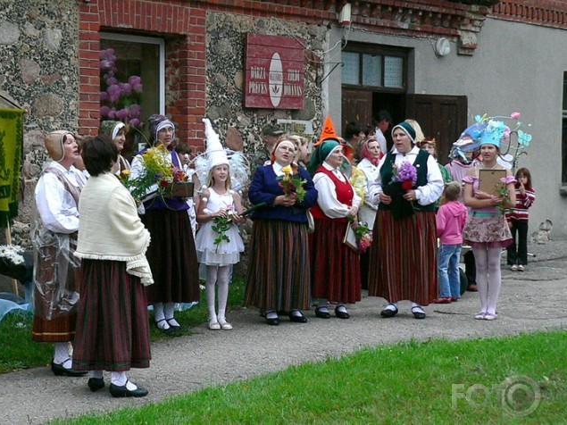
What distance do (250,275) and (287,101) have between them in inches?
141

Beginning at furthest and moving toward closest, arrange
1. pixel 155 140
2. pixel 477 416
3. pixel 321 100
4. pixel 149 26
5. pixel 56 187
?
pixel 321 100
pixel 149 26
pixel 155 140
pixel 56 187
pixel 477 416

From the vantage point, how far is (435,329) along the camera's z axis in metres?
9.21

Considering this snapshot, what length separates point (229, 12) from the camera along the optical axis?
39.7 ft

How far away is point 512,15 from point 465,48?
5.06ft

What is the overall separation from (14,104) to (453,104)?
7.10 m

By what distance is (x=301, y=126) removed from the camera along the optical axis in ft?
42.7

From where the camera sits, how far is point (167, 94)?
1189 centimetres

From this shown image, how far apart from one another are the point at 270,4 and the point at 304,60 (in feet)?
2.88

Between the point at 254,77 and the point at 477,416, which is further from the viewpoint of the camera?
the point at 254,77

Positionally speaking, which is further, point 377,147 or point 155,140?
point 377,147

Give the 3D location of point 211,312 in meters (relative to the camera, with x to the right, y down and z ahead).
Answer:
(-0.66, 0.91, 9.37)

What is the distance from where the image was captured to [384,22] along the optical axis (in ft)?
46.3

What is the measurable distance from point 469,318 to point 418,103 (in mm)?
5419

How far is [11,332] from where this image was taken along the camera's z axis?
8.51 m

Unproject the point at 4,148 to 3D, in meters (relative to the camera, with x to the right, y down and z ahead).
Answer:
(-2.69, -0.62, 9.90)

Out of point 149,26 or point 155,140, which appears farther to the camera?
point 149,26

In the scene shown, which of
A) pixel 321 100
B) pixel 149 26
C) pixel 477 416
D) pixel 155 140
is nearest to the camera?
pixel 477 416

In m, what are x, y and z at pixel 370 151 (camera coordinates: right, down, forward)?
(0.97, -0.69, 11.50)

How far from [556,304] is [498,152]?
6.35ft

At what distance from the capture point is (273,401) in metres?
6.19

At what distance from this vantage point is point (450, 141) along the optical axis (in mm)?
14852

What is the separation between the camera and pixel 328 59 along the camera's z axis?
43.7ft
